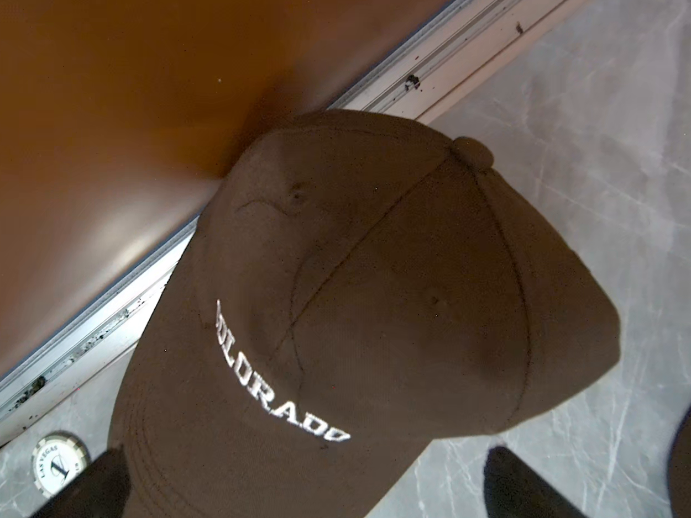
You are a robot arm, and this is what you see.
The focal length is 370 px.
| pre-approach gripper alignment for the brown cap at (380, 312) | 22mm right, 22mm up |
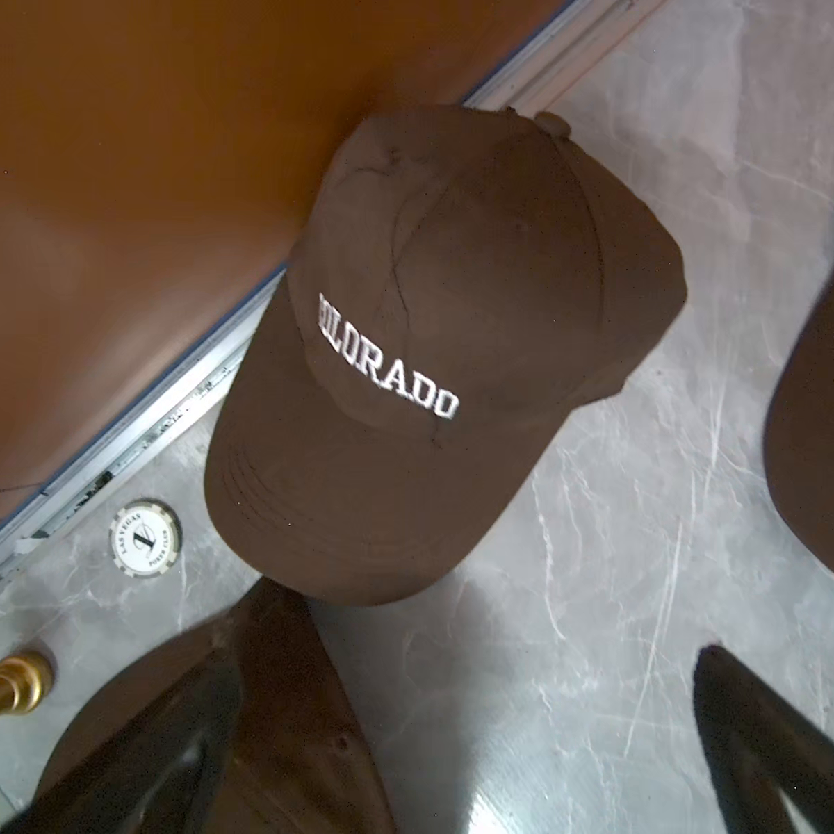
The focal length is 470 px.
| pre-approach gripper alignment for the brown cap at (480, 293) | 4mm right, 47mm up |
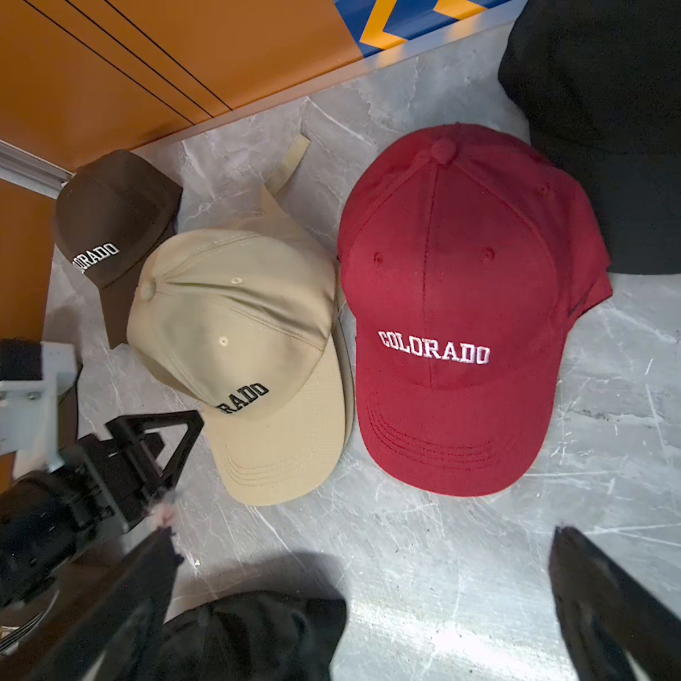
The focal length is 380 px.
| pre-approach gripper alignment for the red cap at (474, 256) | 64mm right, 25mm up |
